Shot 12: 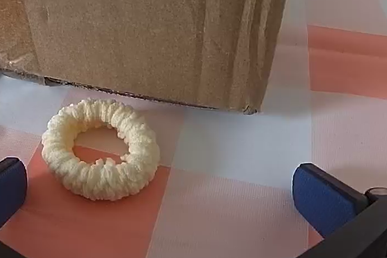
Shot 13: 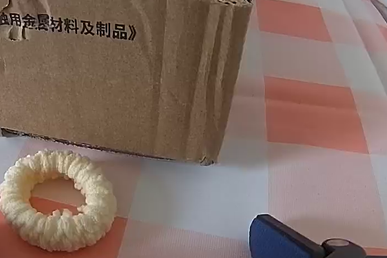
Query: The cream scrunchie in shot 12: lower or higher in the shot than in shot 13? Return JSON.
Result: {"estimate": "higher"}
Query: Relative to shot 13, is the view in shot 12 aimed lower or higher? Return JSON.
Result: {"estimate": "lower"}
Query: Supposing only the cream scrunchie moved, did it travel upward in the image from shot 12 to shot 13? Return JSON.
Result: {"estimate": "no"}
